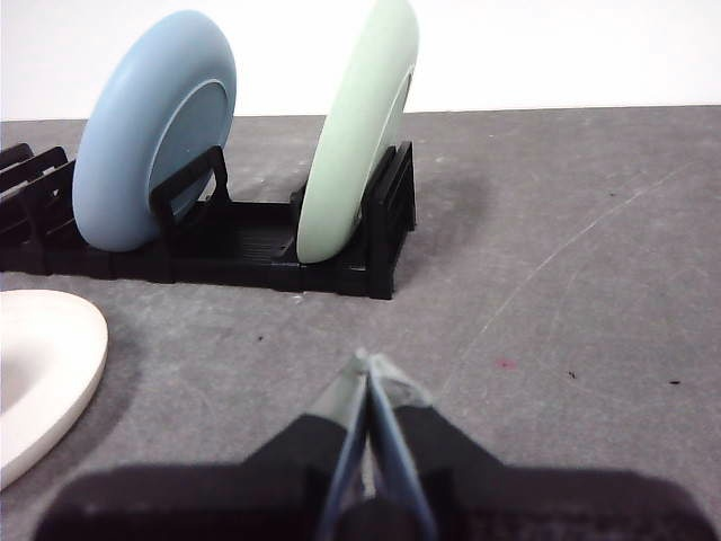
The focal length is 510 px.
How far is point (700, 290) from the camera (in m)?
0.344
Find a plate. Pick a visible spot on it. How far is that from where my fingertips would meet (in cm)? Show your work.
Where the fingertips would meet: pixel (369, 367), depth ≈ 13.4 cm
Plate: pixel (166, 104), depth ≈ 33.9 cm
Ahead = object depth − fingertip depth = 33.9 − 13.4 = 20.5 cm
Right of the fingertips ≈ -13.5 cm
Down from the fingertips ≈ -13.5 cm
Distance = √(ahead² + right² + down²) = √(20.5² + (-13.5)² + (-13.5)²) = 28.0 cm
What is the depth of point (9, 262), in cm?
44.7
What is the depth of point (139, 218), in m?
0.376
